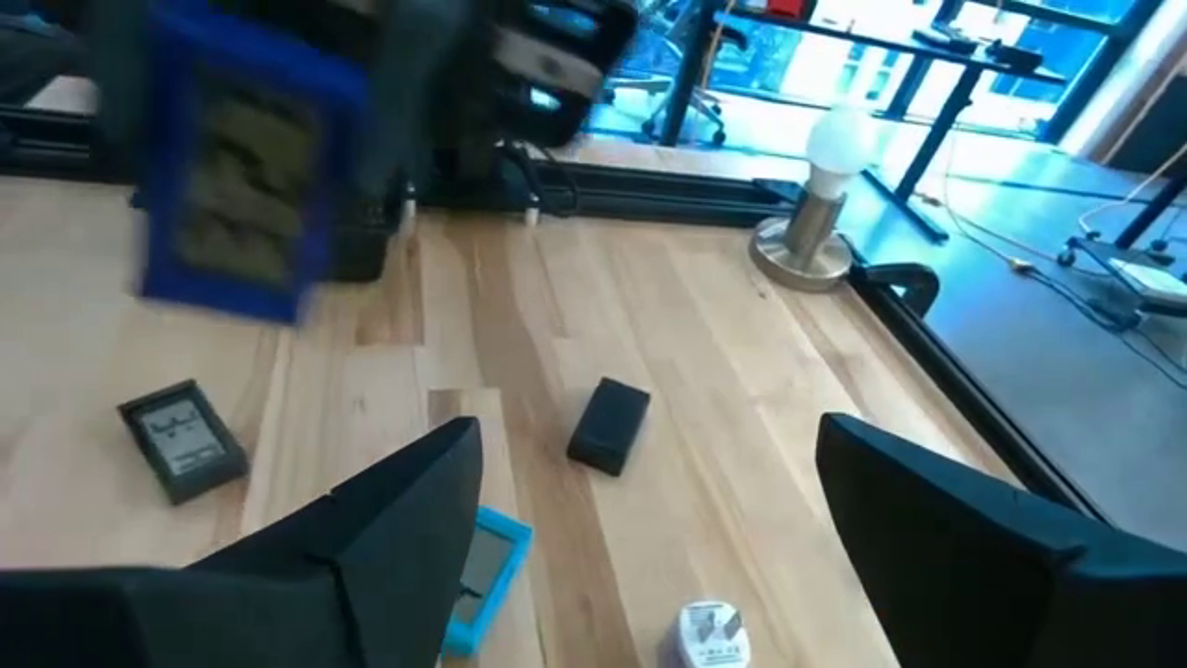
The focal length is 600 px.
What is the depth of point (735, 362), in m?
0.47
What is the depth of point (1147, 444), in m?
2.08
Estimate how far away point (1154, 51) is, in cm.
378.5
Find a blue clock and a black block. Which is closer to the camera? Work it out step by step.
Blue clock: pixel (256, 101), depth ≈ 11.4 cm
Black block: pixel (612, 420), depth ≈ 36.9 cm
Compare the depths: 11.4 < 36.9
Closer: blue clock
